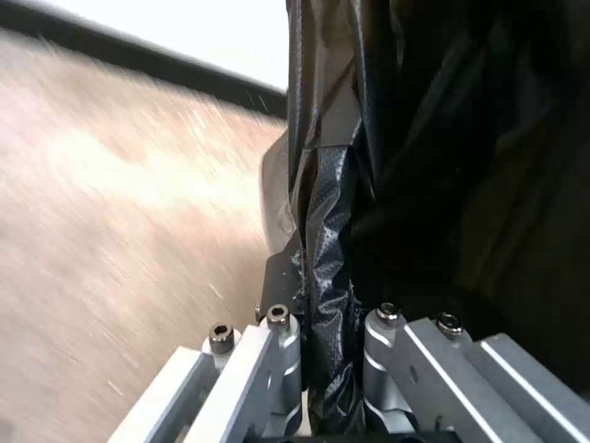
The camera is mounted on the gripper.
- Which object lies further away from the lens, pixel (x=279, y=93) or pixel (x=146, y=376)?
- pixel (x=279, y=93)
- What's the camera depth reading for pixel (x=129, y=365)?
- approx. 29.6 centimetres
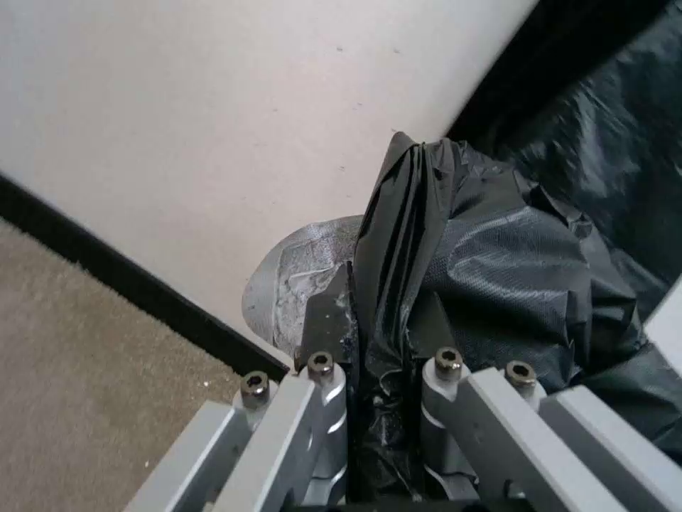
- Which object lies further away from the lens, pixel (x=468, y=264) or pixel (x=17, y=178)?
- pixel (x=17, y=178)
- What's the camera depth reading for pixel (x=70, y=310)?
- approx. 50.0 centimetres
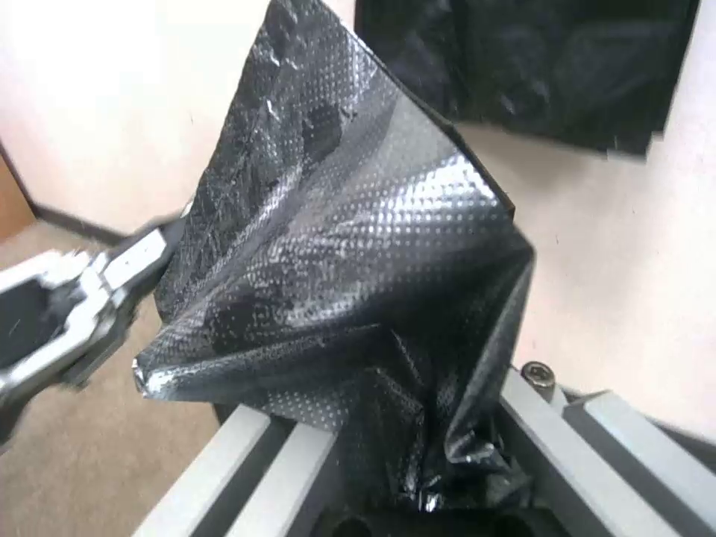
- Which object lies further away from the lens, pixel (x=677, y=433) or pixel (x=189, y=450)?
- pixel (x=189, y=450)
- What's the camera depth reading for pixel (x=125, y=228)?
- approx. 105.9 centimetres
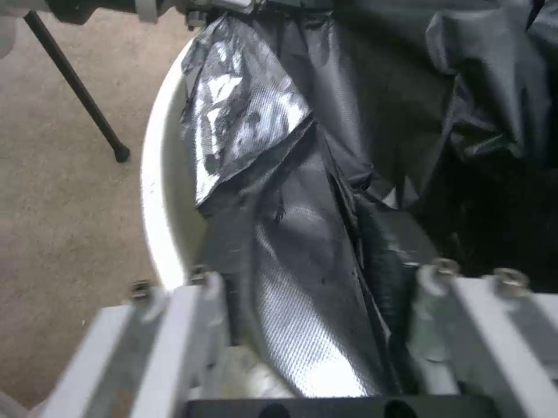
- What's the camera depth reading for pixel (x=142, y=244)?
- approx. 50.1 centimetres
